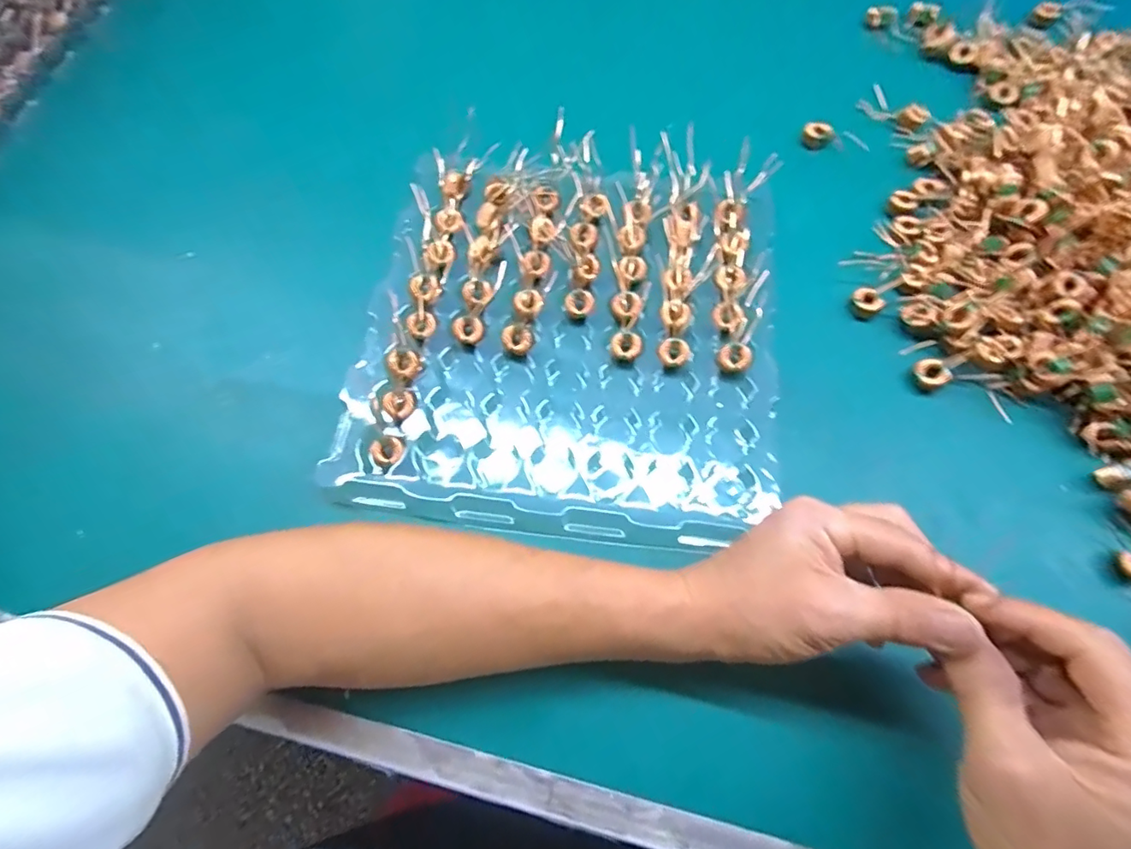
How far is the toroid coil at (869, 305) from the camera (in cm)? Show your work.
Edges: (849, 303), (886, 303)
Physical span ≈ 2.7 cm
Apparent span = 886 − 849 = 37 px
Focal length ≈ 520 px
Depth = focal length × physical span / apparent span = 520 × 2.7 / 37 = 37.9 cm
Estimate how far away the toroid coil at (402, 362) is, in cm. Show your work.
Edges: (386, 364), (422, 364)
Physical span ≈ 2.5 cm
Apparent span = 422 − 386 = 36 px
Depth = focal length × physical span / apparent span = 520 × 2.5 / 36 = 36.1 cm
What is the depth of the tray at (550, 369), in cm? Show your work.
Edges: (318, 463), (776, 463)
Physical span ≈ 32.2 cm
Apparent span = 776 − 318 = 458 px
Depth = focal length × physical span / apparent span = 520 × 32.2 / 458 = 36.6 cm
